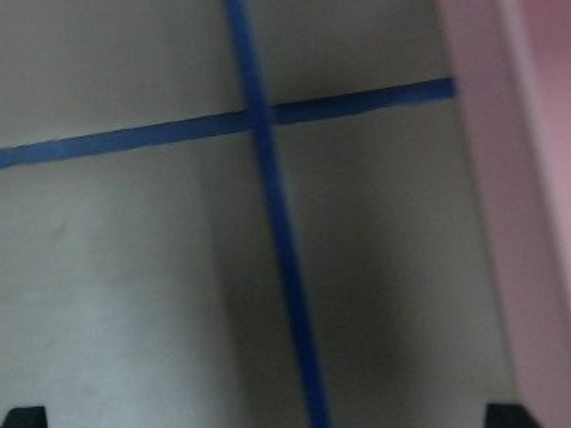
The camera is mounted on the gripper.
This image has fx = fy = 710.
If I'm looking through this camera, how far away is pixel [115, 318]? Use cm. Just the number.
34.9

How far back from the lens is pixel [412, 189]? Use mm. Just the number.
349

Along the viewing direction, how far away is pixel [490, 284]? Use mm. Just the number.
356

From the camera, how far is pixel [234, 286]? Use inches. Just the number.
13.8

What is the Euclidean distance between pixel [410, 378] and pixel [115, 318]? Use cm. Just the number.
14.7

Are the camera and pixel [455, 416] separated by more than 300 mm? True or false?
true

